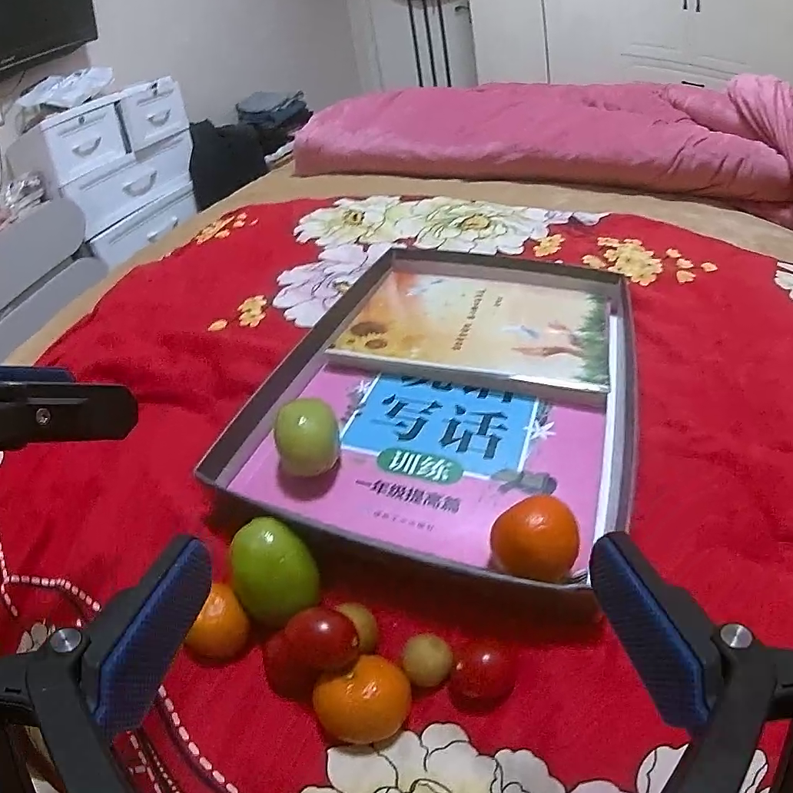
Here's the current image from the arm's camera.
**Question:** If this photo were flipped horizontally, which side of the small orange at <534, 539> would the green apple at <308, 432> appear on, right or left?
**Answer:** right

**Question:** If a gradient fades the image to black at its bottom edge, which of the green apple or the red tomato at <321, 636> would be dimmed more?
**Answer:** the red tomato

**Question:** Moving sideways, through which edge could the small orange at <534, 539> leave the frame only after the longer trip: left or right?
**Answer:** left

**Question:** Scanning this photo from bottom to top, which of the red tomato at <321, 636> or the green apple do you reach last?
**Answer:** the green apple

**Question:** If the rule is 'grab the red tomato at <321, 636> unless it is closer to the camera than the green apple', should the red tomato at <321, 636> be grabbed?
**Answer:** no

